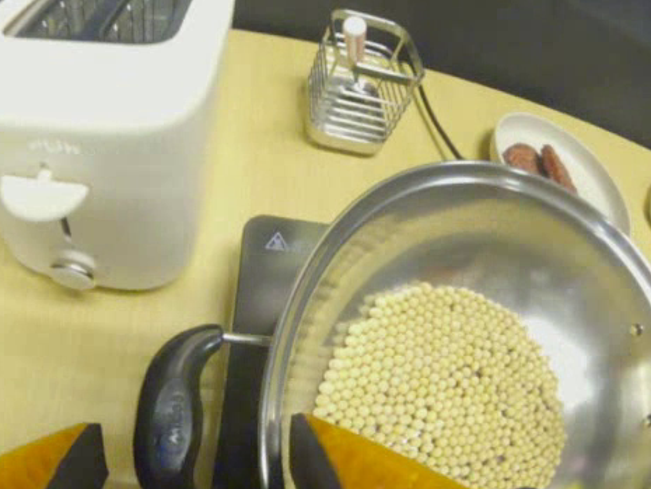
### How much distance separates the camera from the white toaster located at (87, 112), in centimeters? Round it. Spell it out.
thirteen centimetres

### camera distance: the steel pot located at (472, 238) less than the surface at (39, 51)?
nope

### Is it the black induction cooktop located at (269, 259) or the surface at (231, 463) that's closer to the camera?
the surface at (231, 463)

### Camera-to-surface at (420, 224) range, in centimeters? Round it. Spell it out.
twenty-five centimetres

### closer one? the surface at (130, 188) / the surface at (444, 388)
the surface at (130, 188)

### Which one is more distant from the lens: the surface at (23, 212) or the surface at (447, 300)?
the surface at (447, 300)

